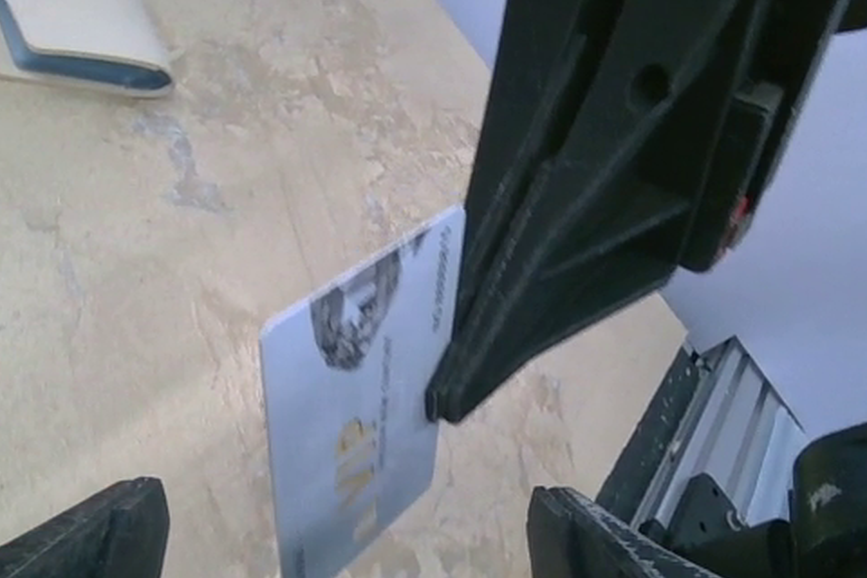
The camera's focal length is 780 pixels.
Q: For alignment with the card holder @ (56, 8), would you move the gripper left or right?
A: Left
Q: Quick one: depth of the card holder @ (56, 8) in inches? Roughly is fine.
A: 13 in
